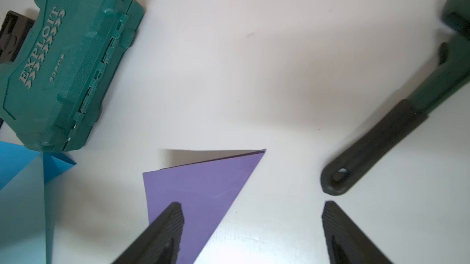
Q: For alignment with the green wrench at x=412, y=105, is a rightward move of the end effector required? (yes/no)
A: yes
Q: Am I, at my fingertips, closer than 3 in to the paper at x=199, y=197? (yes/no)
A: no
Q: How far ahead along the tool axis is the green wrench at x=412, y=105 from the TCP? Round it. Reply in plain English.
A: The forward distance from the fingertips along the tool axis to the green wrench at x=412, y=105 is 9 cm.
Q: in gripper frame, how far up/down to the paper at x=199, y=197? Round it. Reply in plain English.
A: In the gripper's own frame, the vertical correction needed to align with the paper at x=199, y=197 is 10 cm down.
